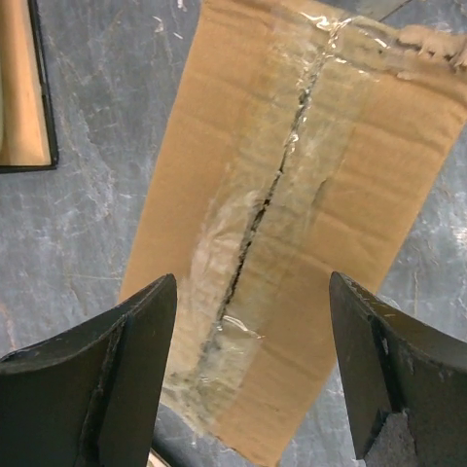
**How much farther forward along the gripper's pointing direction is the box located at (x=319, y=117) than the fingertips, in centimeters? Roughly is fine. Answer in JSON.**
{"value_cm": 5}

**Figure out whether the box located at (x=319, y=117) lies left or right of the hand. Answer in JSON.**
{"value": "right"}

